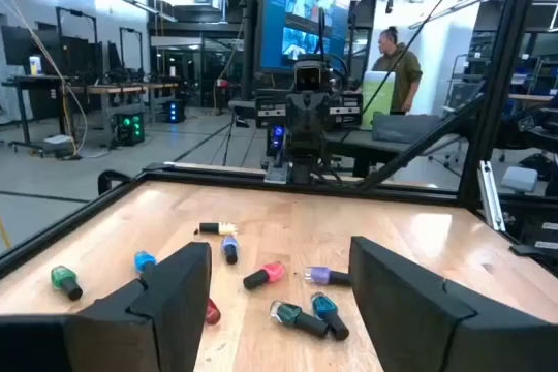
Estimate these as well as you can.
the green bottle located at (64,278) L/R of the gripper: Left
the green bottle located at (64,278) ahead of fingertips along the gripper's pointing direction: 23 centimetres
the small bottle located at (271,273) forward distance from tips along the approach axis: 26 centimetres
